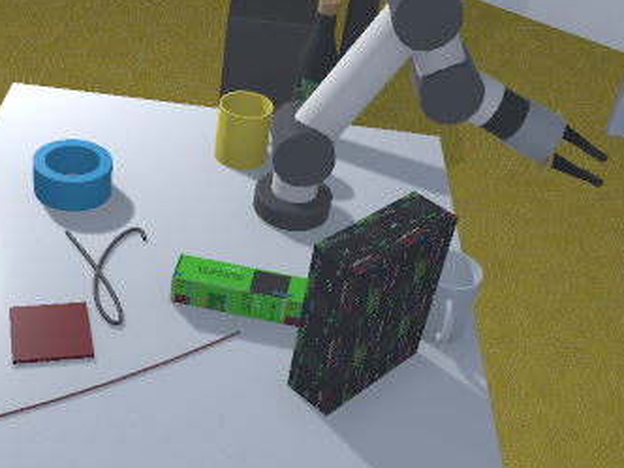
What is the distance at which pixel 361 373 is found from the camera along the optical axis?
1.051 metres

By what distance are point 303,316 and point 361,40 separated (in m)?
0.387

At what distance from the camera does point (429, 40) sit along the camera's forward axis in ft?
3.801

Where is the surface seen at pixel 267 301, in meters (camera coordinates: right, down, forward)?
(-0.053, 0.082, 1.133)

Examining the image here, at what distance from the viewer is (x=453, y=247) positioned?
1.336m

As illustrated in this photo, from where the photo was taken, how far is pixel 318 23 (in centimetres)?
139.2

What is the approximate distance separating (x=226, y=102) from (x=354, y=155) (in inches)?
8.77

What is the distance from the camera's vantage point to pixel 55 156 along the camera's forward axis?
1.309m

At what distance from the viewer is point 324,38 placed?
1.399 m

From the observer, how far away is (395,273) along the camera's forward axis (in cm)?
98.1

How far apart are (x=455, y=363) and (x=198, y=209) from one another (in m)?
0.421

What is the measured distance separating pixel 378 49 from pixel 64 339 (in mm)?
517

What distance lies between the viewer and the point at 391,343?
1071 millimetres

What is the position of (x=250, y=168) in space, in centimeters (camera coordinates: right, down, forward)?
(-9.2, -9.9, 141.7)

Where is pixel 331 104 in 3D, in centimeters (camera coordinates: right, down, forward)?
(2.5, -16.6, 122.0)

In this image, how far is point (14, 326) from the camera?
1.069m
